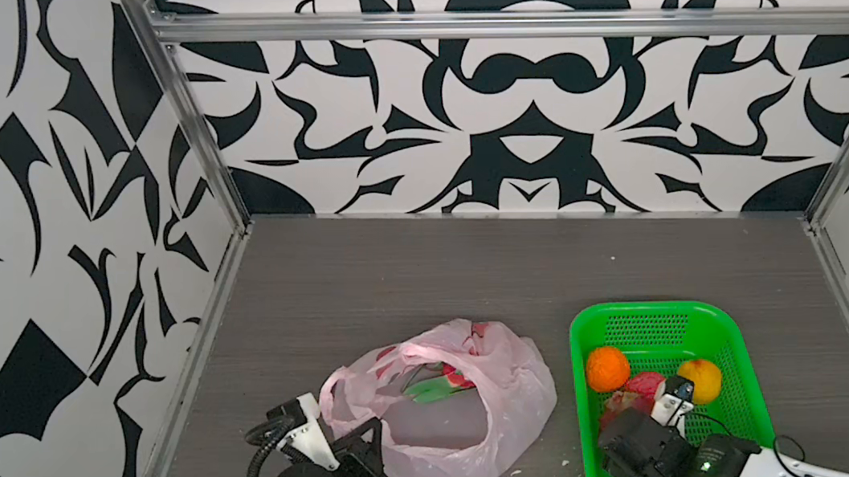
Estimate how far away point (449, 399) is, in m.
0.963
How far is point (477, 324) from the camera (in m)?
0.961
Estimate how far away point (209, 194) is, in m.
1.198
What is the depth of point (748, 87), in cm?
107.2
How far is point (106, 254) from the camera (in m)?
0.879
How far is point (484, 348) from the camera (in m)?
0.868
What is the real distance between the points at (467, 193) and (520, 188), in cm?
10.9
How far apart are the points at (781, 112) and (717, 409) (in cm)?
55.7
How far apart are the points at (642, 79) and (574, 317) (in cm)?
43.9
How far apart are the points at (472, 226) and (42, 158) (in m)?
0.719
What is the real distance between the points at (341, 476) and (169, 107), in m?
0.754
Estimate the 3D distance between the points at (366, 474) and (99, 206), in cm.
55.8
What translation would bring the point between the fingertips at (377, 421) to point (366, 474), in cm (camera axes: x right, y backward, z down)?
0.9, 10.1, 3.5
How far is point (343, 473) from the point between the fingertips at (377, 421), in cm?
11.0
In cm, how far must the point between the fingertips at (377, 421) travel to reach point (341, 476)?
11.5
